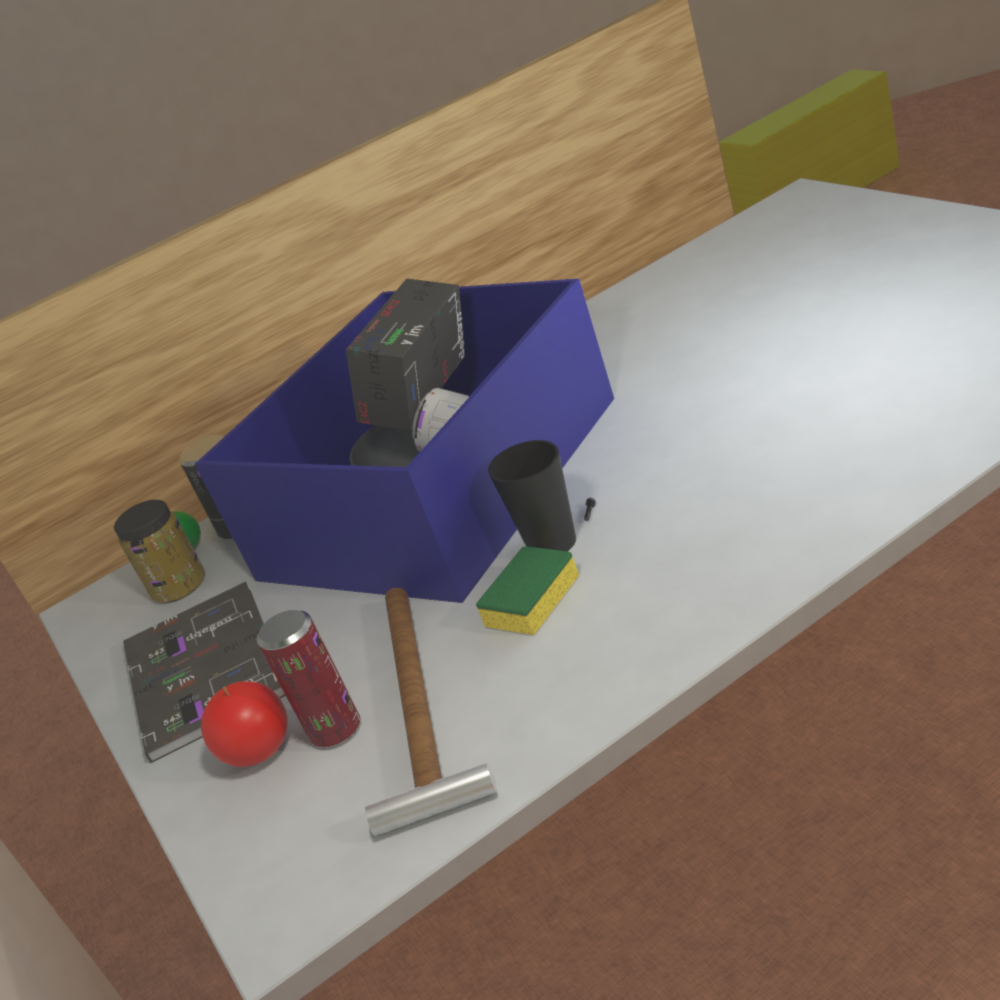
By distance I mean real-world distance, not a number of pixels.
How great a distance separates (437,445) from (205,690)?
35.4 cm

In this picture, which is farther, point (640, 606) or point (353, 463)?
point (353, 463)

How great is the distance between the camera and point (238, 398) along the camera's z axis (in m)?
1.816

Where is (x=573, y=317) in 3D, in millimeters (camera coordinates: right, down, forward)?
(87, -217, 1462)

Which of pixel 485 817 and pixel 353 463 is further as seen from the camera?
pixel 353 463

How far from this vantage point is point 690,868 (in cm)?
196.7

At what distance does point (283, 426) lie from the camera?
147.7cm

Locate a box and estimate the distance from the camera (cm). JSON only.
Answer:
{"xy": [405, 352], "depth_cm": 134.1}

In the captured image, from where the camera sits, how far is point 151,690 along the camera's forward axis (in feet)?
4.301

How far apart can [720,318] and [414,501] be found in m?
0.619

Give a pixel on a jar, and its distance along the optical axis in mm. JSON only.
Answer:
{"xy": [159, 551], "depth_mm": 1433}

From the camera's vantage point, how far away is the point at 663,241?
2.124m

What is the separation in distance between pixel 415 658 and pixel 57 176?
429.0 centimetres

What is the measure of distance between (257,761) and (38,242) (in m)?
4.425

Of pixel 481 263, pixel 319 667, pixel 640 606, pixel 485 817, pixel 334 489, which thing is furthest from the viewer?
pixel 481 263

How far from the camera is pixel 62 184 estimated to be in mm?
4900

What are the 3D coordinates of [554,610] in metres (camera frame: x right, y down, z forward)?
(0.055, 0.111, 1.235)

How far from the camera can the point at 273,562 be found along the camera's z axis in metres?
1.415

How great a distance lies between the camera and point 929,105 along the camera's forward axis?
438.3 centimetres
